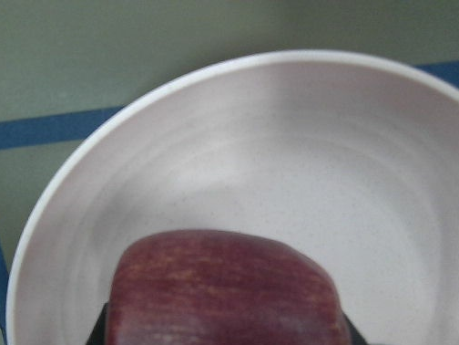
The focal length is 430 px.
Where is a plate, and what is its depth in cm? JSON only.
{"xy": [333, 154], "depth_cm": 15.5}
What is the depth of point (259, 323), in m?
0.108
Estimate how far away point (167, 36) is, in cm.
14.7
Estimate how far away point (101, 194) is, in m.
0.149
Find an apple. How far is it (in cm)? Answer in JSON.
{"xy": [229, 339], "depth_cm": 10.6}
